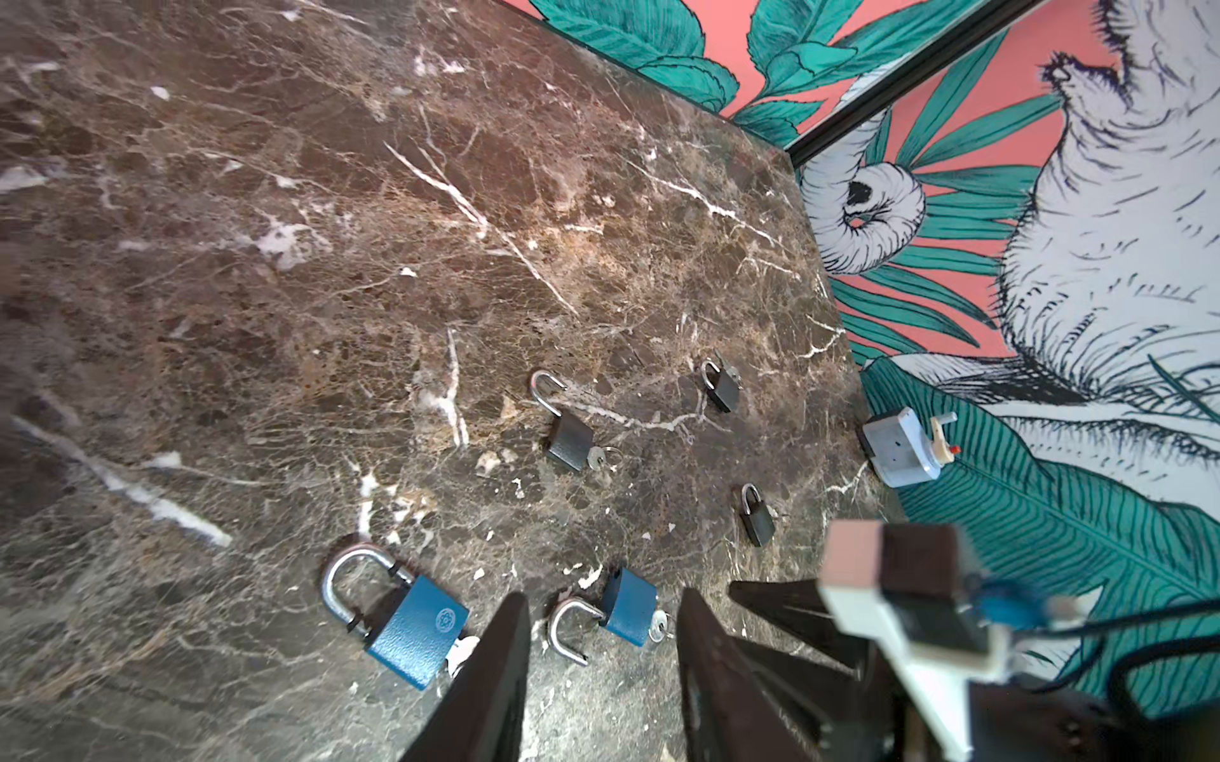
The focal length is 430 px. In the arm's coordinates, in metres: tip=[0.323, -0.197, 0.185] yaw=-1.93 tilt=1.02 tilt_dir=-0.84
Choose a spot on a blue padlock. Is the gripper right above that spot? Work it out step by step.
Blue padlock: at (633, 617)
Where the gripper would land: (395, 584)
Error right in the image ~ 0.150 m
Error up in the image ~ -0.023 m
Image right, in the arm's axes = (cos(yaw), sin(yaw)) = (cos(-1.93), sin(-1.93)) = (-0.352, -0.936)
Image up, in the arm's axes = (-sin(yaw), cos(yaw)) = (0.936, -0.352)
Move = error right * image right + error up * image up = 0.150 * (-0.352, -0.936) + (-0.023) * (0.936, -0.352) = (-0.074, -0.132) m
Goal = tip + move = (0.323, -0.197) + (-0.074, -0.132) = (0.249, -0.329) m
Distance to move = sqrt((-0.074)**2 + (-0.132)**2) = 0.151 m
Lined up (within 0.02 m)? 0.151 >= 0.02, so no
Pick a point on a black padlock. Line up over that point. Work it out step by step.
Black padlock: at (760, 525)
Where the gripper would land: (395, 584)
Error right in the image ~ 0.312 m
Error up in the image ~ 0.036 m
Image right, in the arm's axes = (cos(yaw), sin(yaw)) = (cos(-1.93), sin(-1.93)) = (-0.352, -0.936)
Image up, in the arm's axes = (-sin(yaw), cos(yaw)) = (0.936, -0.352)
Move = error right * image right + error up * image up = 0.312 * (-0.352, -0.936) + 0.036 * (0.936, -0.352) = (-0.076, -0.305) m
Goal = tip + move = (0.323, -0.197) + (-0.076, -0.305) = (0.247, -0.502) m
Distance to move = sqrt((-0.076)**2 + (-0.305)**2) = 0.314 m
Lined up already (within 0.02 m)? 0.314 >= 0.02, so no
